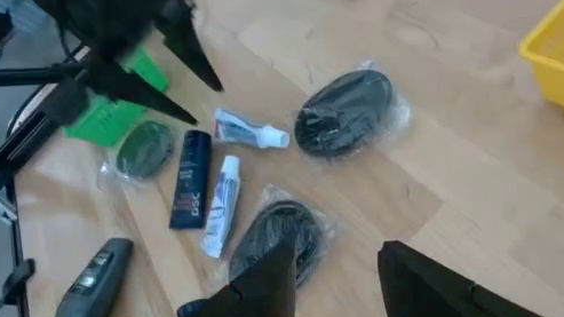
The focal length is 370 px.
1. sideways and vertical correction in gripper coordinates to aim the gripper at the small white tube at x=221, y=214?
left: 3.3 inches, down: 3.3 inches
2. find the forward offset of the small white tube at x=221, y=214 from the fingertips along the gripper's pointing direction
8.4 inches
